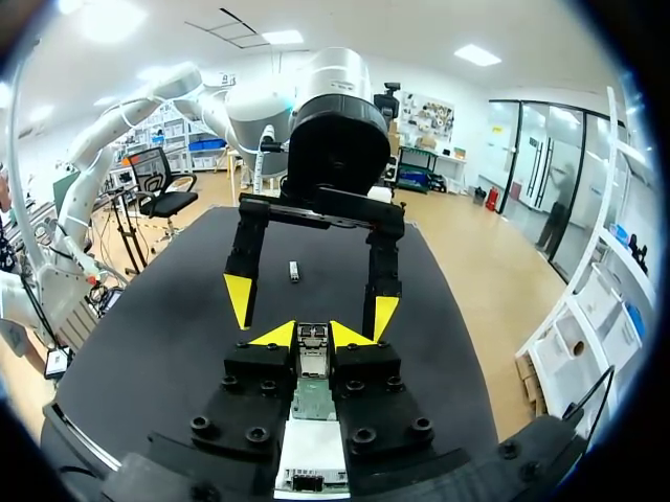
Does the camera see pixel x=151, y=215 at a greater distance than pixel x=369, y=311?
Yes.
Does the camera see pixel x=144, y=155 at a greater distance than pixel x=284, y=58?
No.
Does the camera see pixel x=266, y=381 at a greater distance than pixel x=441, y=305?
No.
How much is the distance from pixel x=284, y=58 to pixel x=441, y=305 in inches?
172.5 inches.
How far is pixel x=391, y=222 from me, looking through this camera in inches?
6.8 inches.
